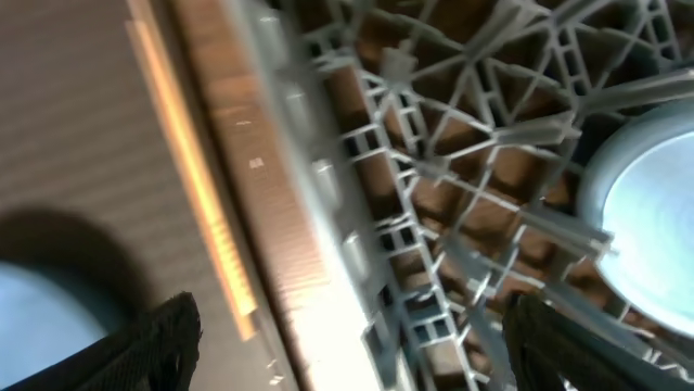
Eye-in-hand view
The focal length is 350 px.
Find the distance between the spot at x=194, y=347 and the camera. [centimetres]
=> Maybe 9.0 centimetres.
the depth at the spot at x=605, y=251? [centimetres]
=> Maybe 17.5 centimetres.
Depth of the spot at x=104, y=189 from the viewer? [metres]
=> Approximately 0.261 metres.
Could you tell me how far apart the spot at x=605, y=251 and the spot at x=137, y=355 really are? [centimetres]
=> That's roughly 20.3 centimetres.
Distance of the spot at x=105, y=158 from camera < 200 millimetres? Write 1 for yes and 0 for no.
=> 0
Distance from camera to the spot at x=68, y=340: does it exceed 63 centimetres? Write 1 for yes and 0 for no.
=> 0
